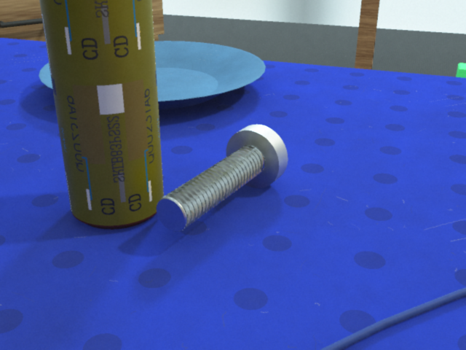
Query: I want to know how far the spot at pixel (88,110) is from the camera.
A) 11.1 cm
B) 17.1 cm
C) 26.5 cm
Result: C)
Query: Quick sanity check: the bolt at pixel (226,176) more than 55 cm out from the camera?
A) No
B) Yes
Result: A)
Query: Find the depth of the spot at pixel (244,133).
A) 14.6 cm
B) 33.2 cm
C) 22.0 cm
Result: B)
Query: Need to know how much deeper the spot at pixel (198,103) is than the spot at pixel (64,335).
A) 26.1 cm
B) 16.8 cm
Result: A)
Query: Quick one: depth of the spot at pixel (164,133)?
A) 71.3 cm
B) 42.5 cm
Result: B)
Query: Say which is nearer to the lens: the spot at pixel (44,280) or the spot at pixel (234,146).
A) the spot at pixel (44,280)
B) the spot at pixel (234,146)
Result: A)
Query: How far would I have to move to get from the spot at pixel (244,133) to the bolt at pixel (226,176) in a straight line?
A) 2.7 cm
B) 4.0 cm
Result: B)
